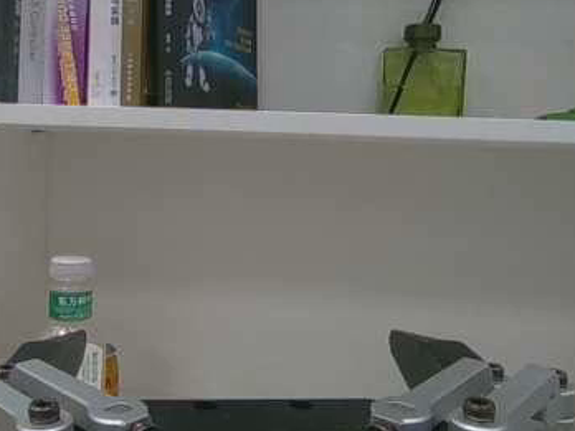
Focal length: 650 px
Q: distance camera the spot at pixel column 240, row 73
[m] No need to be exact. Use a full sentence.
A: The depth of the spot at pixel column 240, row 73 is 0.73m.
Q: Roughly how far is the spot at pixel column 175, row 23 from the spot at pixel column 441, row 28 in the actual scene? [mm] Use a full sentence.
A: Taking depth into account, the spot at pixel column 175, row 23 and the spot at pixel column 441, row 28 are 314mm apart.
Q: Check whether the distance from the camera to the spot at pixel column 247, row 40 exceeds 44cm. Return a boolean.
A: true
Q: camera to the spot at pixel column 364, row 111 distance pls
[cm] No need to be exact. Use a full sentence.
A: The depth of the spot at pixel column 364, row 111 is 79cm.
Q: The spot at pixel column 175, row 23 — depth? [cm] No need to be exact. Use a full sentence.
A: Measured from the camera, the spot at pixel column 175, row 23 is 59cm away.
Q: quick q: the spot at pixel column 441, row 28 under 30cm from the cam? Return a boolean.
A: false
